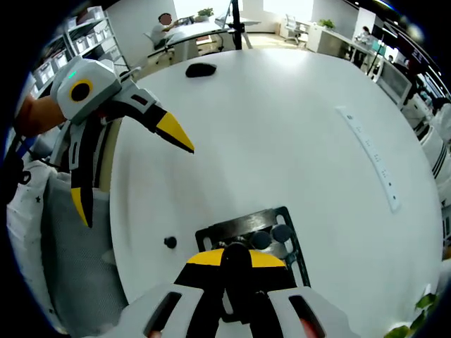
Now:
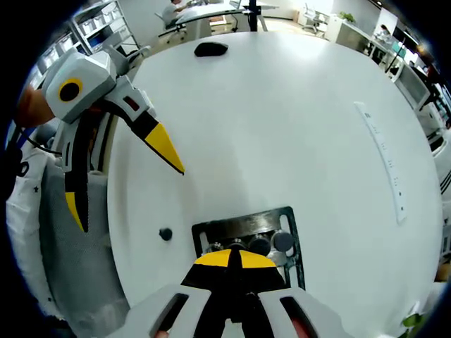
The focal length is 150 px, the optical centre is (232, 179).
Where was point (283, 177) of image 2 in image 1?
[275, 180]
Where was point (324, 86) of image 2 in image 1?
[306, 95]
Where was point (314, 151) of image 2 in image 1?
[301, 155]
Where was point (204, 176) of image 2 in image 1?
[204, 186]
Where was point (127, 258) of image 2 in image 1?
[132, 270]
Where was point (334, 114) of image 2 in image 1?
[317, 120]
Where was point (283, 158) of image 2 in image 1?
[274, 164]
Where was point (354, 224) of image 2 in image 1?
[347, 217]
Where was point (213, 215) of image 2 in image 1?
[214, 218]
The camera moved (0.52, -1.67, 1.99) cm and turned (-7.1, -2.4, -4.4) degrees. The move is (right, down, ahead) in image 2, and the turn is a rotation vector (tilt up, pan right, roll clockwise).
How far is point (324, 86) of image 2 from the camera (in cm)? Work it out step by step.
Same point in image 1: (306, 95)
Lens distortion: too large to triangulate
Depth ≈ 24.9 cm
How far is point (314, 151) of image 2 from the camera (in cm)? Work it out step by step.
Same point in image 1: (301, 155)
Lens distortion: too large to triangulate
Depth ≈ 20.8 cm
